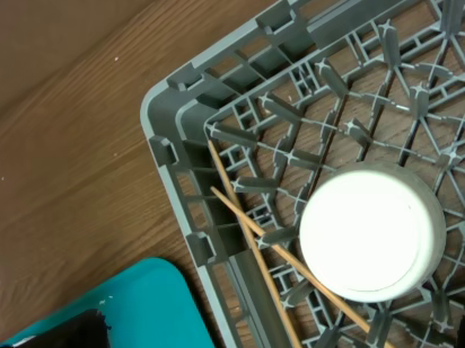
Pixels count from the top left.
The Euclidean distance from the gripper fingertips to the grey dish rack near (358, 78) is 31.3 cm.
